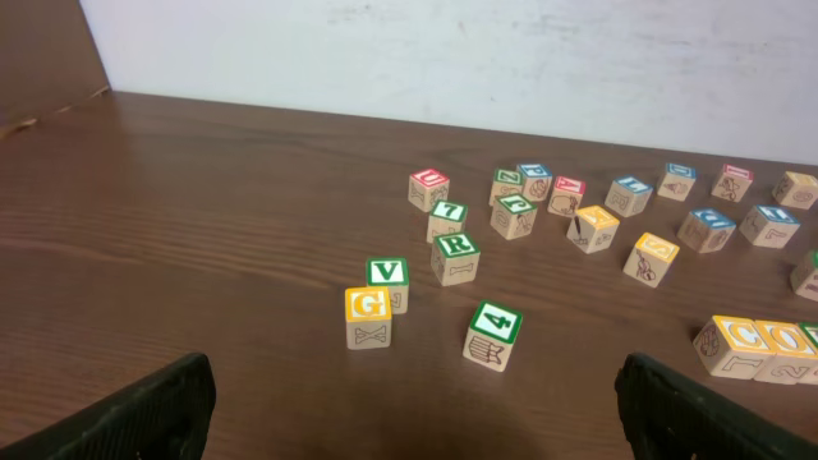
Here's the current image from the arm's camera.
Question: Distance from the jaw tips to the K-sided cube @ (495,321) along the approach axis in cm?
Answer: About 14.9 cm

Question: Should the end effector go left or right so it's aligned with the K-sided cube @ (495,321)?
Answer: Right

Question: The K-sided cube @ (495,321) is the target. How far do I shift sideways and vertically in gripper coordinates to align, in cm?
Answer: 5.5 cm right, 10.2 cm down

